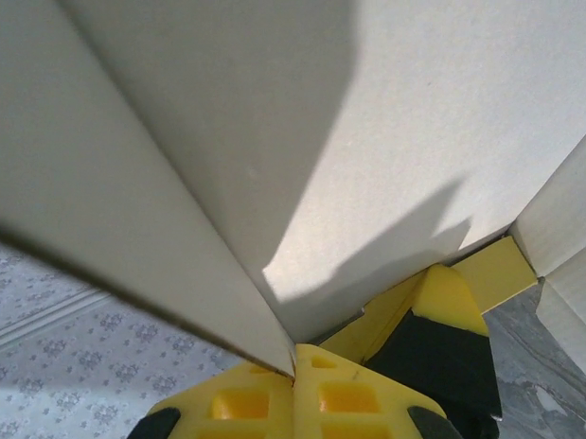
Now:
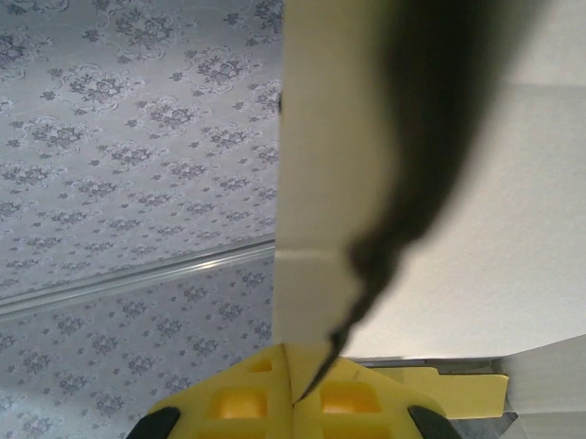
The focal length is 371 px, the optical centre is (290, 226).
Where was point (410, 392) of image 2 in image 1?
on the gripper
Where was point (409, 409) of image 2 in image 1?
on the gripper
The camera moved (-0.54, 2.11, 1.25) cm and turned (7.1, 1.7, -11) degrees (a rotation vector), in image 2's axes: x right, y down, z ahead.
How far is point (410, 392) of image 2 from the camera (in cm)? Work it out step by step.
In image 1: it moves with the camera, so can't triangulate
Estimated depth ≈ 6.8 cm
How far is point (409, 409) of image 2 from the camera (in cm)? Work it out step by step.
In image 1: it moves with the camera, so can't triangulate
Estimated depth ≈ 6.2 cm
